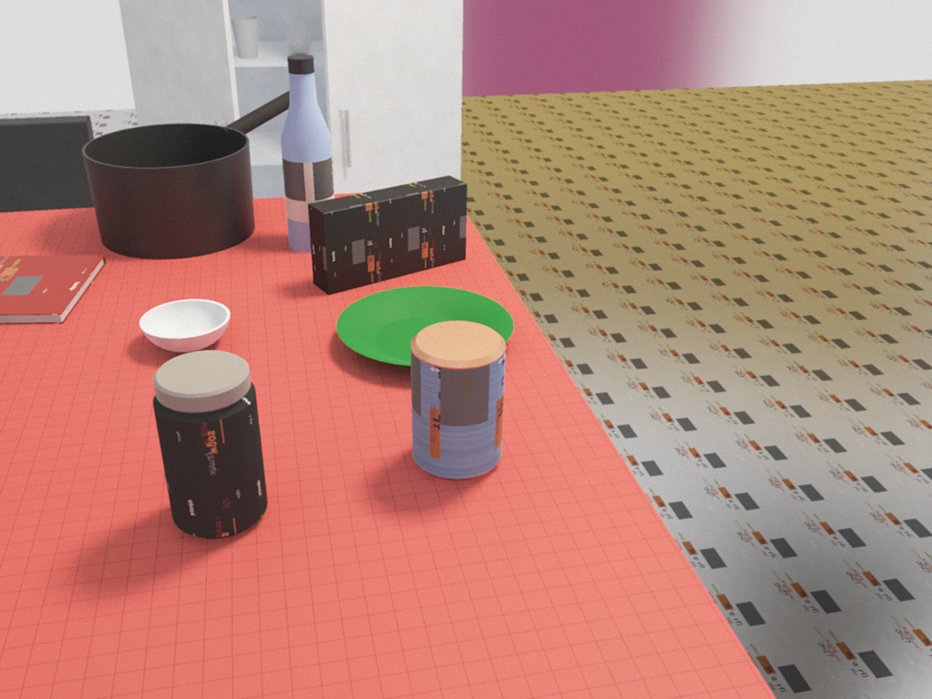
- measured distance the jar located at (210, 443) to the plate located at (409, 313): 39.3 centimeters
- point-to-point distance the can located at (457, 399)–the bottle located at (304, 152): 50.8 centimeters
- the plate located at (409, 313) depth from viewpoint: 99.0 centimeters
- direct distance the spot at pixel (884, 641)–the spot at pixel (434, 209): 127.6 centimeters
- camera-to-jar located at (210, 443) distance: 62.8 centimeters
